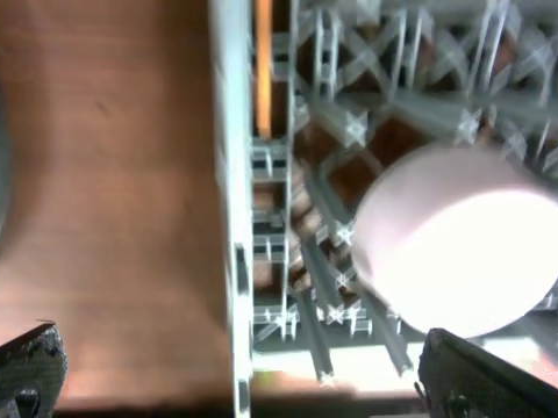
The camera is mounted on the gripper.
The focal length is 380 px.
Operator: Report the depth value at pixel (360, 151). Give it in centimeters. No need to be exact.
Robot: 27 cm or so.
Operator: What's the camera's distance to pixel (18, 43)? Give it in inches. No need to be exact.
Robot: Looks like 9 in.
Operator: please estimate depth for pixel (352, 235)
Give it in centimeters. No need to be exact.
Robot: I'd estimate 24 cm.
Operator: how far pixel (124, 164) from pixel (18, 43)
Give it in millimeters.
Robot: My estimate is 97 mm.
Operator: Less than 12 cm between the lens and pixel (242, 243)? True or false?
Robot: false
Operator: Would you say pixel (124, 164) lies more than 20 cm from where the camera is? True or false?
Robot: true
